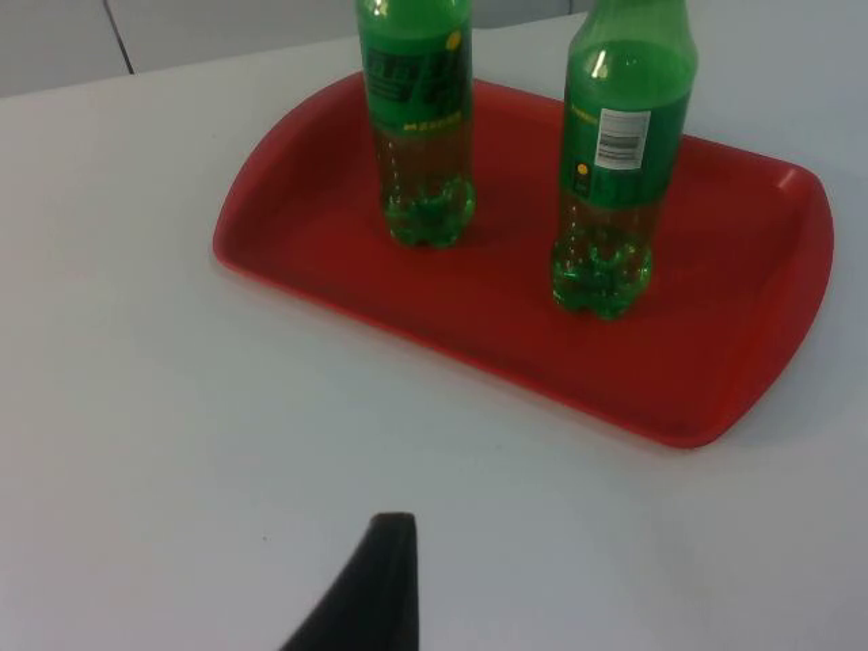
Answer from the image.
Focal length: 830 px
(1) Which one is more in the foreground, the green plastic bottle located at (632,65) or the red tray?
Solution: The green plastic bottle.
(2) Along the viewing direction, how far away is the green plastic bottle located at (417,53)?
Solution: 439 mm.
